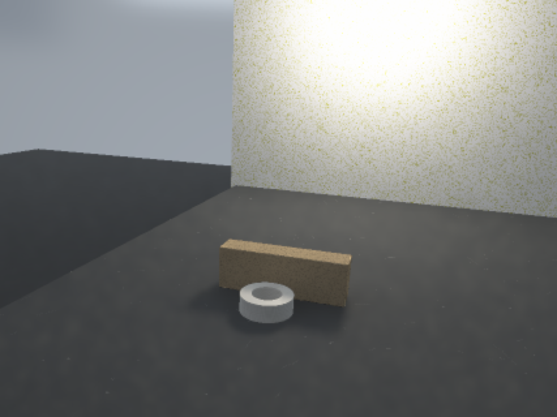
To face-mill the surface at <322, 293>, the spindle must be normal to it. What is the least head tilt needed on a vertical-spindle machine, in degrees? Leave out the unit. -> 90
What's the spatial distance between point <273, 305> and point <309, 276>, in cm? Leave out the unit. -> 6.5
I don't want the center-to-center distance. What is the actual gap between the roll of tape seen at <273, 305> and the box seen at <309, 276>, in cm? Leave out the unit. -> 0.7
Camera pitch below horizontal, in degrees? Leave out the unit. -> 15
